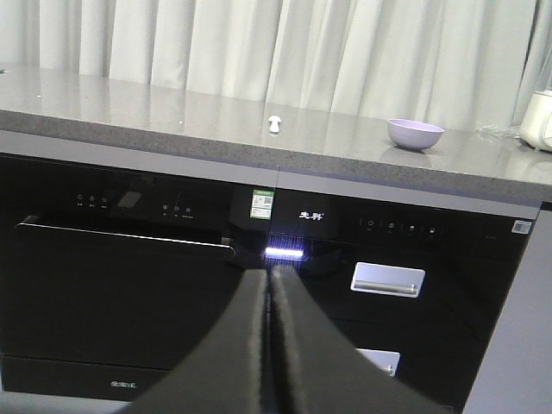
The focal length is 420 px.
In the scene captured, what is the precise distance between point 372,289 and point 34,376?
0.837 meters

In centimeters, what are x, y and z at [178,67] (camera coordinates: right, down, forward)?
(-29.1, -40.4, 142.8)

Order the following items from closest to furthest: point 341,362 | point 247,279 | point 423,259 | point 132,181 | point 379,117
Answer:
point 341,362, point 247,279, point 132,181, point 423,259, point 379,117

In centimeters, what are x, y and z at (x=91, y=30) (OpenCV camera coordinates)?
(-56.3, -51.4, 140.0)

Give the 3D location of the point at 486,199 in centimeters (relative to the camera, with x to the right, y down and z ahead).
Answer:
(45.4, 2.1, 89.2)

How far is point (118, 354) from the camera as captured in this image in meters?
1.036

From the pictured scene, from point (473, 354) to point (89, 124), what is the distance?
1009 mm

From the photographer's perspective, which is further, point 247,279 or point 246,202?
point 246,202

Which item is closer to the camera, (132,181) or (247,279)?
(247,279)

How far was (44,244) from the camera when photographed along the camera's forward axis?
3.035ft

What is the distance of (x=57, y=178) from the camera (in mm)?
882

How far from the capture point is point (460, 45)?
4.703ft

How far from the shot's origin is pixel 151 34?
1399mm

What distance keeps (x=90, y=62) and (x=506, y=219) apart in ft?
4.247

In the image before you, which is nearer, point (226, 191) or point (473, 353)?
point (226, 191)

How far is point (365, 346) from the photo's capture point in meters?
1.063

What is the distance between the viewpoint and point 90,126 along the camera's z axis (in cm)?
84.3

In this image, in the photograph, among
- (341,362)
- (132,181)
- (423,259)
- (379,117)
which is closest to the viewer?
(341,362)

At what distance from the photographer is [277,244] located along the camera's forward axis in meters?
0.958

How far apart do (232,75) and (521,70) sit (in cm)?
97.2

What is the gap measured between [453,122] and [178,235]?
1075mm

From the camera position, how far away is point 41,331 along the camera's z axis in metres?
1.000

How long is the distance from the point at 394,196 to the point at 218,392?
2.963 ft
